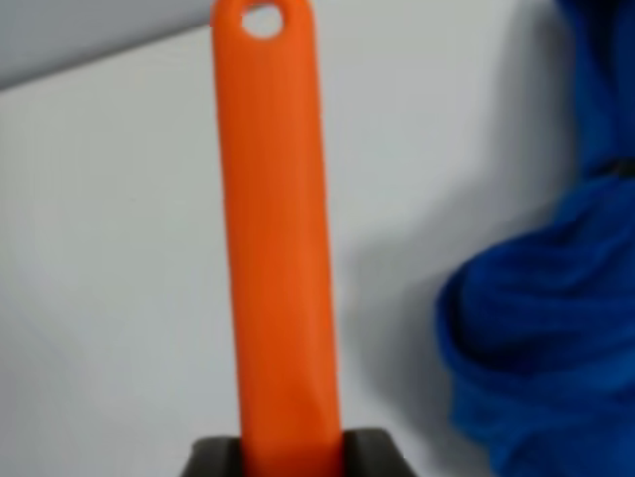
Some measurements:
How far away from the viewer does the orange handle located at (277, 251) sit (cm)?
10.1 cm

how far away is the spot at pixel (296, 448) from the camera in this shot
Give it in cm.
10.3 cm

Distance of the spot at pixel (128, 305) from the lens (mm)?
203 mm

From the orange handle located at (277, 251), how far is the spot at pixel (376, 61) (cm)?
12.8 cm

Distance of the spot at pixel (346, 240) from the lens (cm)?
21.2 cm

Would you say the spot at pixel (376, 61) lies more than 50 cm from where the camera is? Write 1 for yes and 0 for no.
0

